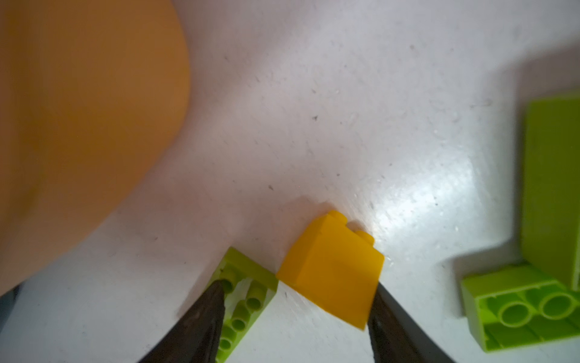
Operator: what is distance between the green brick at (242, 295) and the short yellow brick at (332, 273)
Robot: 5.2 centimeters
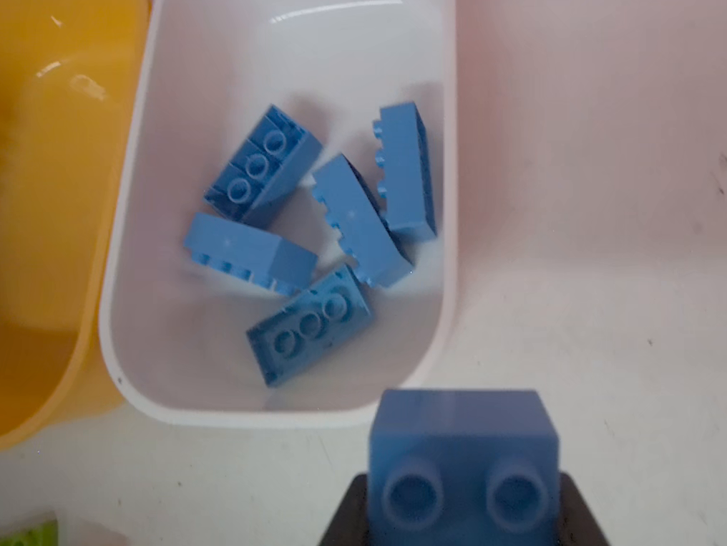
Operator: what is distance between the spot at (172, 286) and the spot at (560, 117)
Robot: 22.5 centimeters
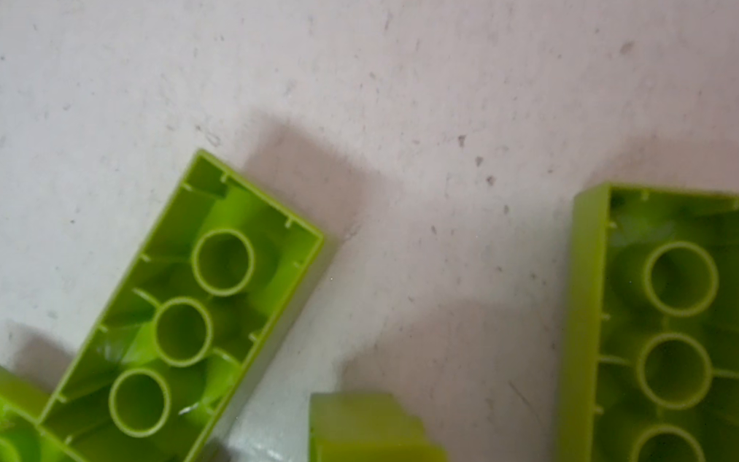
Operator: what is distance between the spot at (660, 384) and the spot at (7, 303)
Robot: 15.3 centimeters
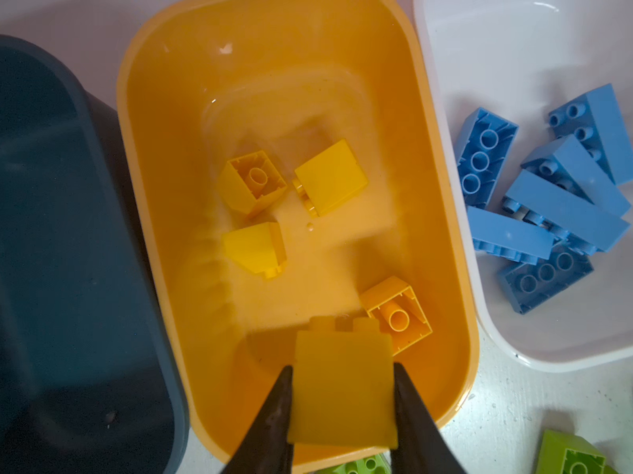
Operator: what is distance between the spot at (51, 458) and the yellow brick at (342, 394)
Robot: 25.4 centimeters
